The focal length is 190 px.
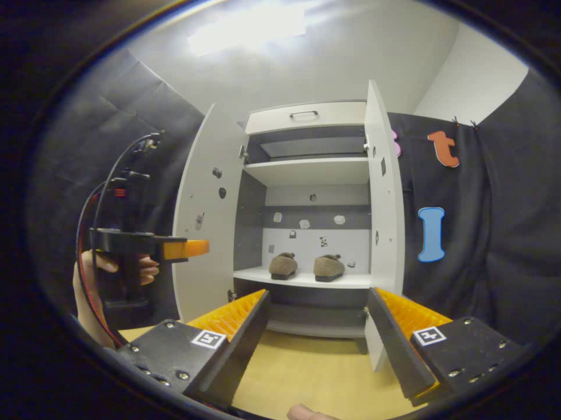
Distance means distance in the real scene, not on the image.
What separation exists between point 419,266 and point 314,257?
0.525 metres

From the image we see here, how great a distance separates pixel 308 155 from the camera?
0.886m

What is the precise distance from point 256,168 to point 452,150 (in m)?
1.073

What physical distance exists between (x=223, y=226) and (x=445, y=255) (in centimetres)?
100.6

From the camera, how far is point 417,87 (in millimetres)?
1148

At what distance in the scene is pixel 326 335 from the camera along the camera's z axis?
44.2 centimetres

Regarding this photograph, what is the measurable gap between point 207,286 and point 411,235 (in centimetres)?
86.6

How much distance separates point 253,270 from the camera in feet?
2.301

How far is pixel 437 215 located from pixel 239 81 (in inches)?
85.51

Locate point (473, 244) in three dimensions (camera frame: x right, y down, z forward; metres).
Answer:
(0.998, 0.208, 0.565)

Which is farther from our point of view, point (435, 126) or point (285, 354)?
point (435, 126)

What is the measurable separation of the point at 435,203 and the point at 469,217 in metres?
0.248

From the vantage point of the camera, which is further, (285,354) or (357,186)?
(357,186)

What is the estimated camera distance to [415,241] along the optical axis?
27.47 inches

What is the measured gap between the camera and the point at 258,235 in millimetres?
865

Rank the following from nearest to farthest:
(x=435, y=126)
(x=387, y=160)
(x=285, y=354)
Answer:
(x=387, y=160) < (x=285, y=354) < (x=435, y=126)

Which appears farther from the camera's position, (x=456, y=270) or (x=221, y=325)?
(x=456, y=270)

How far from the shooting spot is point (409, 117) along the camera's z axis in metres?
0.782

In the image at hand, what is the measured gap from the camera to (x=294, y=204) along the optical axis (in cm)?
88.7

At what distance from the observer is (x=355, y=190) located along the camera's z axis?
0.801 m

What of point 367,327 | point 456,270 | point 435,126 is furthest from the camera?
point 435,126

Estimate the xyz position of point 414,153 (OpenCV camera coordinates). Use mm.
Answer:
(674, -347, 747)

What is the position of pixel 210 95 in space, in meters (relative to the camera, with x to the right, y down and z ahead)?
(-0.907, -1.489, 1.675)
